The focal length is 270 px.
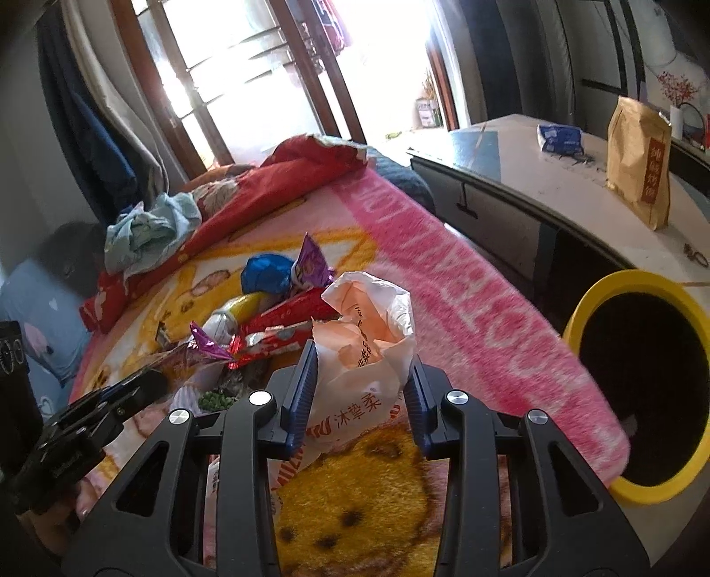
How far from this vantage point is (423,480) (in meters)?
0.131

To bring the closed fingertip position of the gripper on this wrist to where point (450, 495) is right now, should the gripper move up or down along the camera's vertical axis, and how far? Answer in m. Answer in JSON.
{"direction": "down", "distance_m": 0.017}

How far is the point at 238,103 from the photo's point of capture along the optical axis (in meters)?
1.211

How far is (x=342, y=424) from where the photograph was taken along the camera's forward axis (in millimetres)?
105

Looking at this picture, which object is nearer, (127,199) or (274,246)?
(274,246)

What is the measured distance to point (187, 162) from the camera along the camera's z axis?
1.248 metres

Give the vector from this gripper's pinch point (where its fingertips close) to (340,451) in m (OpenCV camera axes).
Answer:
(-0.011, 0.079, 0.032)

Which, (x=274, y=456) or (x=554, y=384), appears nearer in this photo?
(x=274, y=456)

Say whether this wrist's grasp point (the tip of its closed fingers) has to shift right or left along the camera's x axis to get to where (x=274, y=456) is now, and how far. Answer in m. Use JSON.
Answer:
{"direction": "left", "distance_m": 0.025}

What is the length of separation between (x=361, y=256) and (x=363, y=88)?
235.0 cm

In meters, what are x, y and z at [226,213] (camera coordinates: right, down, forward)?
(-0.250, -0.133, 0.478)

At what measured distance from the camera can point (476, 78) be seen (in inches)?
47.53

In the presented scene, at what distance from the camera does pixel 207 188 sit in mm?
586

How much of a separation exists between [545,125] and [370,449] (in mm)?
1014

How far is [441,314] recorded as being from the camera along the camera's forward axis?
0.219 metres

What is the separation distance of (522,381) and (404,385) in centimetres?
11.4

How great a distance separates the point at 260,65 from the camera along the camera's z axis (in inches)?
43.99

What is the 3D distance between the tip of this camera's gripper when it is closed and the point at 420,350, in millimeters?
89

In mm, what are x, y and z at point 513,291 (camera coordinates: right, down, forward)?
(137, 8, 209)

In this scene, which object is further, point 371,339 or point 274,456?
point 371,339

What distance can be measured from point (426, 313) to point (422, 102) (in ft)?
9.739

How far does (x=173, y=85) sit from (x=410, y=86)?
225.5cm

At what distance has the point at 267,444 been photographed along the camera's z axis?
0.216 feet

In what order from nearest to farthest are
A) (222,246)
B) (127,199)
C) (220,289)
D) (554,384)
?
(554,384)
(220,289)
(222,246)
(127,199)

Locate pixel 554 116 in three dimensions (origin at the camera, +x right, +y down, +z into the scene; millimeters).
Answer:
(1451, -1202, 1310)

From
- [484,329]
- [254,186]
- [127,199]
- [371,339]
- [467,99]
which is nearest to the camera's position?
[371,339]

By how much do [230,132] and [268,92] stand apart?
328 mm
